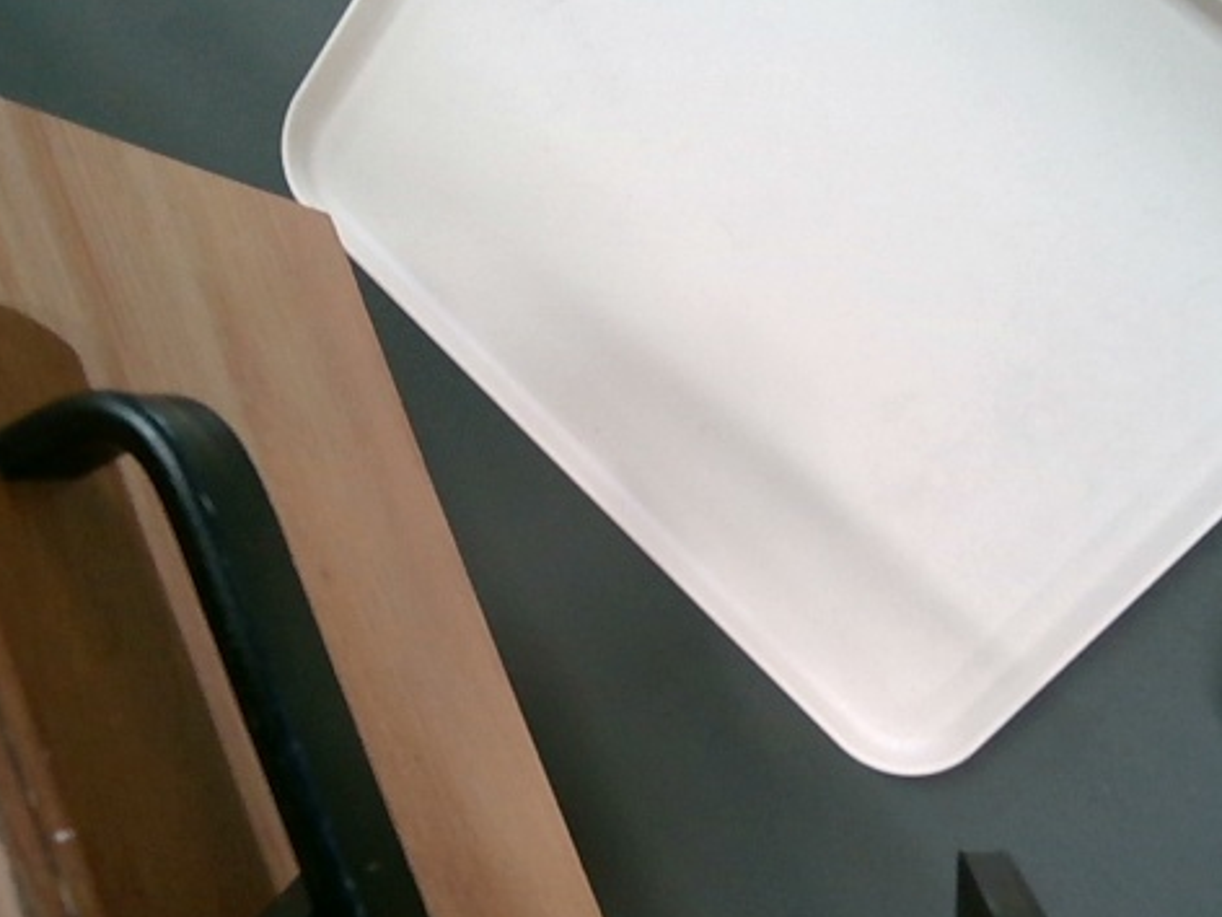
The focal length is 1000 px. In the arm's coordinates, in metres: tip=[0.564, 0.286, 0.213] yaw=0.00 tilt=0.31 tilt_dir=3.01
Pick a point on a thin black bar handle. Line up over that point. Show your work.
Thin black bar handle: at (368, 902)
Going straight down, the gripper lands at: (881, 613)
Gap right in the picture ≈ -0.016 m
Gap up in the picture ≈ 0.014 m (measured parallel to the ground, though from here the point appears below the landing spot)
Picture right, in the arm's axes = (cos(yaw), sin(yaw)) = (cos(0.00), sin(0.00)) = (1.000, 0.000)
Picture up, in the arm's axes = (-sin(yaw), cos(yaw)) = (0.000, 1.000)
Move = gap right × picture right + gap up × picture up = -0.016 × (1.000, 0.000) + 0.014 × (0.000, 1.000) = (-0.016, 0.014) m
New position = tip + move = (0.564, 0.286) + (-0.016, 0.014) = (0.548, 0.300) m
Length of the move = √((-0.016)² + 0.014²) = 0.021 m
Lined up before the move (within 0.02 m)? 0.021 ≥ 0.02, so no
